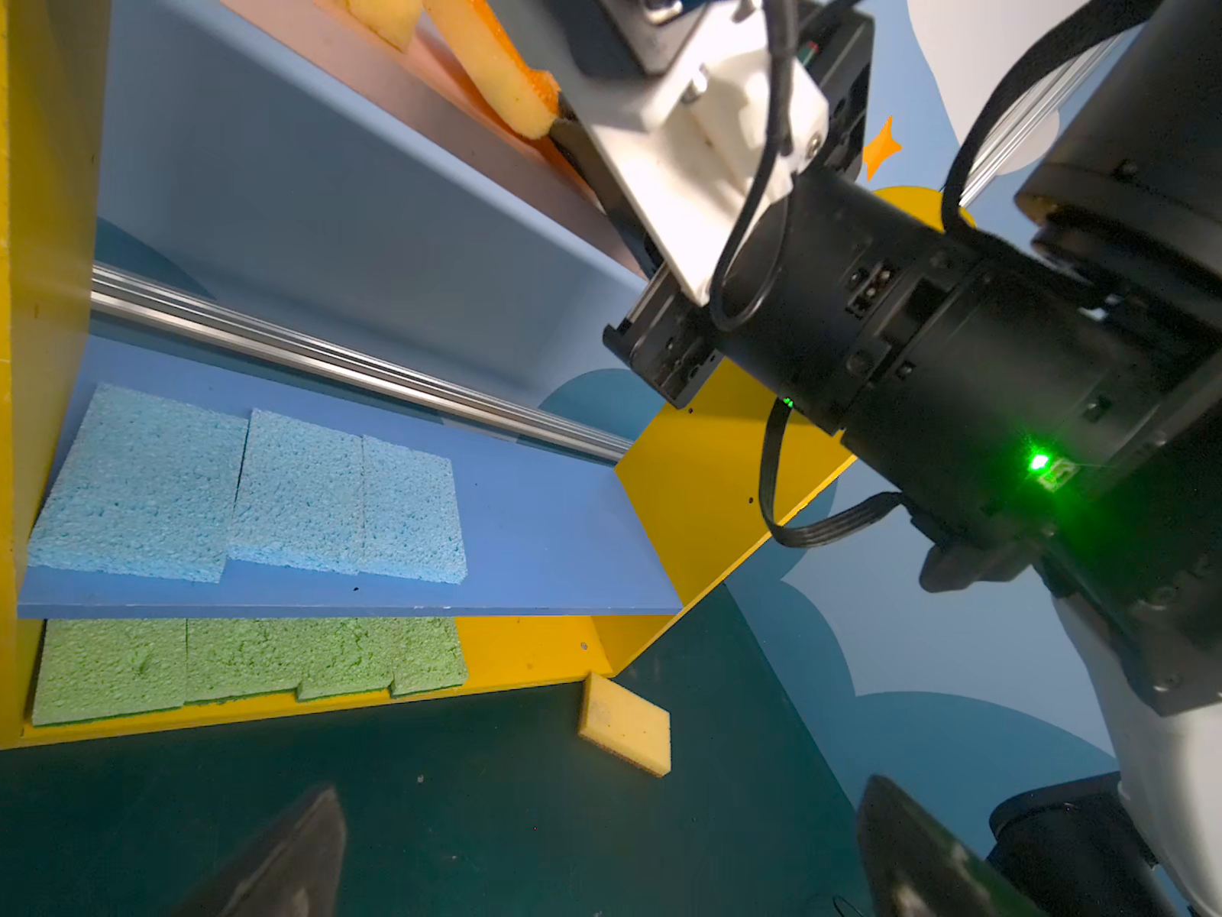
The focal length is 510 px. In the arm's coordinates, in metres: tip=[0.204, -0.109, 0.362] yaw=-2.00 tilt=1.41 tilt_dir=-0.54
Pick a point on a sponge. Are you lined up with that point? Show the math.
Sponge: at (140, 501)
Spot straight below the gripper: below the image
Gap right in the image ≈ -0.162 m
Gap up in the image ≈ 0.178 m
Image right, in the arm's axes = (cos(yaw), sin(yaw)) = (cos(-2.00), sin(-2.00)) = (-0.416, -0.909)
Image up, in the arm's axes = (-sin(yaw), cos(yaw)) = (0.909, -0.416)
Move = gap right × image right + gap up × image up = -0.162 × (-0.416, -0.909) + 0.178 × (0.909, -0.416) = (0.229, 0.073) m
Target = tip + move = (0.204, -0.109) + (0.229, 0.073) = (0.433, -0.036) m
Distance to move = √(0.229² + 0.073²) = 0.240 m
Lined up (within 0.02 m)? 0.240 ≥ 0.02, so no
